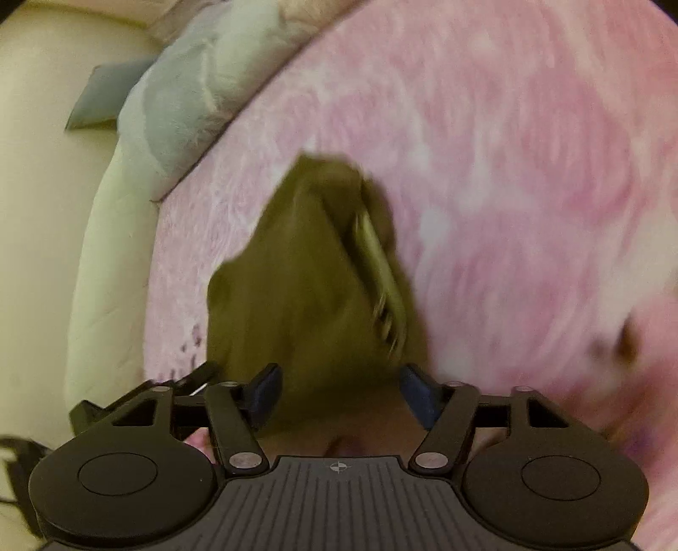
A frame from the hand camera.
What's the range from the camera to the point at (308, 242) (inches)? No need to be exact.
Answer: 8
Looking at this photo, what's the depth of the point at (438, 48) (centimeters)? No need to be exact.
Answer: 23
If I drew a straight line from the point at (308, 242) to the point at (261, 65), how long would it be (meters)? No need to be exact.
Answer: 0.46
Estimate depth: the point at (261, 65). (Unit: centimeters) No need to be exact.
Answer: 45
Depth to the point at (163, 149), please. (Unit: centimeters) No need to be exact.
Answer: 69
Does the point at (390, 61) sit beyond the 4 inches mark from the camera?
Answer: yes
